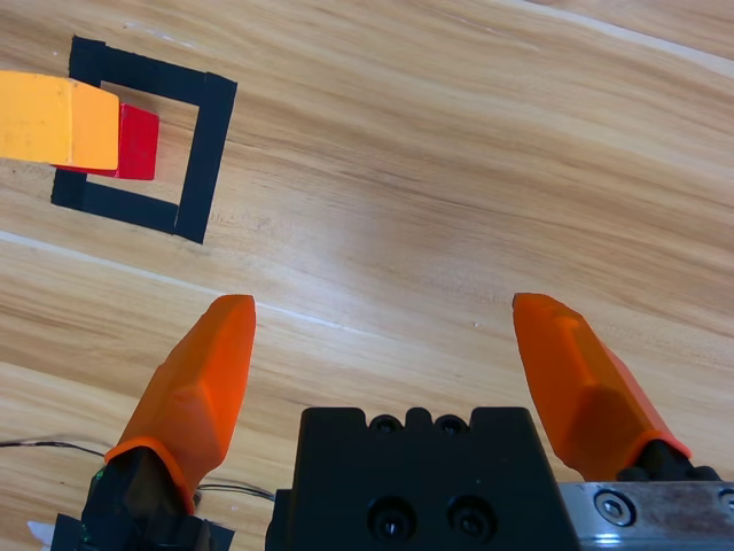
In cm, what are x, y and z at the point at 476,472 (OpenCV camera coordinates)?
(1.7, 2.9, 6.9)

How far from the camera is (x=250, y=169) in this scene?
0.281 metres

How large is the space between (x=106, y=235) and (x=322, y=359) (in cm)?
16.4

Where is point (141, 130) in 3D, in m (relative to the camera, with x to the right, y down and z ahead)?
(-0.131, -0.090, 0.258)

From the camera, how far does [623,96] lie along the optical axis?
0.267 metres

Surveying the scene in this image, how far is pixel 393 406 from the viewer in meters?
0.310

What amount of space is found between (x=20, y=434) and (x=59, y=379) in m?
0.055

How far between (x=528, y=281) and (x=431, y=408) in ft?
0.351

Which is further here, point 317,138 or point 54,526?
point 54,526

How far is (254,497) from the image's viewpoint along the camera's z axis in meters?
0.327

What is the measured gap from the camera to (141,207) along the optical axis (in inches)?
11.31

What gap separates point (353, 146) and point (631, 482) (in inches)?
9.45

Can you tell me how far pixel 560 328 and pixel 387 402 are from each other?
20.8cm

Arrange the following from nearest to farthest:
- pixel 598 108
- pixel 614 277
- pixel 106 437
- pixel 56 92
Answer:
pixel 56 92 < pixel 598 108 < pixel 614 277 < pixel 106 437

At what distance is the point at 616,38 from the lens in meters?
0.260

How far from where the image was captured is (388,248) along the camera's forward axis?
28.9cm

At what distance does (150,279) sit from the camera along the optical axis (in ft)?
0.973

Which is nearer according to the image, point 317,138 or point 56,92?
point 56,92

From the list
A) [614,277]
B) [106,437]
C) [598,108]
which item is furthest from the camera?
[106,437]

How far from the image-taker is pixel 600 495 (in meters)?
0.073

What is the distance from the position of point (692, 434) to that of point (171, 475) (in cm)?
35.1

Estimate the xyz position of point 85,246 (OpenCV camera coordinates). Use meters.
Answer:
(-0.185, -0.026, 0.293)

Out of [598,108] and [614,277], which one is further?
[614,277]
